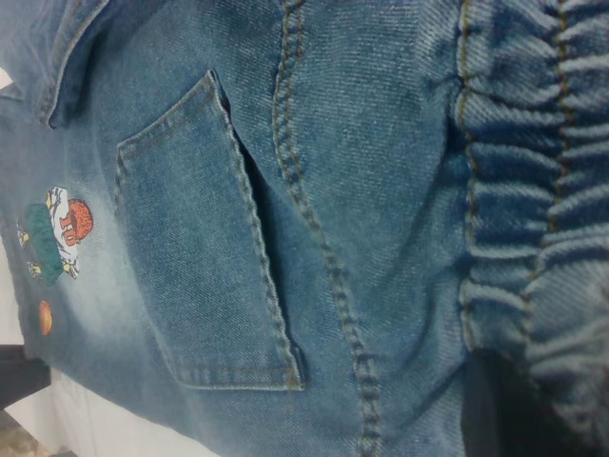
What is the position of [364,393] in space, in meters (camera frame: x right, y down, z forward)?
(0.019, 0.046, 0.167)

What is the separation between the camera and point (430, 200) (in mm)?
134

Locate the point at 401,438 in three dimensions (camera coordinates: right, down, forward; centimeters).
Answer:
(2.7, 5.5, 15.8)

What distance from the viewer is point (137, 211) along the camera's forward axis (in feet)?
0.844

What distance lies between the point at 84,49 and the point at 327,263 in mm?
160

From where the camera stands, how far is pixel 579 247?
0.111 metres

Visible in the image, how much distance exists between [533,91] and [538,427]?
6.1 centimetres

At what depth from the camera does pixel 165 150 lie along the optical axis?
22.8cm

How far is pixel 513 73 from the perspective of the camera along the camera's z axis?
0.369 ft

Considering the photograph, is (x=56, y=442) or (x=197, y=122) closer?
(x=197, y=122)

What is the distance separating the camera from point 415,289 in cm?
14.4

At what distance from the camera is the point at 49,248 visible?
382 millimetres

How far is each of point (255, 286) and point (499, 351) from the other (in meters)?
0.102

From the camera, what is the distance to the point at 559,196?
11.3 cm

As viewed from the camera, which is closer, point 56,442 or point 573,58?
point 573,58

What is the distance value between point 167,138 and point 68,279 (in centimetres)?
18.6

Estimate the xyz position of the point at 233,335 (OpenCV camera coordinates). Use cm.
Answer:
(-2.5, 3.9, 21.9)

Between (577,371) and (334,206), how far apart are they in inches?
2.74

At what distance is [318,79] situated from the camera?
0.149 m

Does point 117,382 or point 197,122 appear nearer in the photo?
point 197,122

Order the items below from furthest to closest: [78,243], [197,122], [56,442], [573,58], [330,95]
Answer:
[56,442], [78,243], [197,122], [330,95], [573,58]

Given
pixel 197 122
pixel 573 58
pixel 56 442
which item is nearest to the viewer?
pixel 573 58
